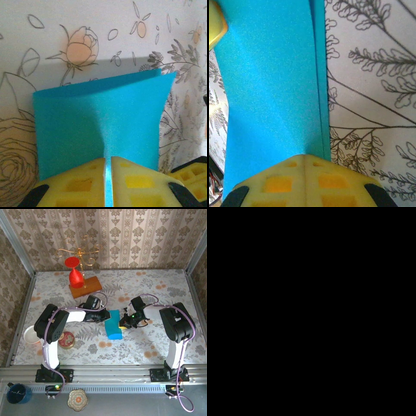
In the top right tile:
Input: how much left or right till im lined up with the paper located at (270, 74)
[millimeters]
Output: About 17 millimeters left.
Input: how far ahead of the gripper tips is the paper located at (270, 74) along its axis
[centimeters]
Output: Approx. 1.0 centimeters.
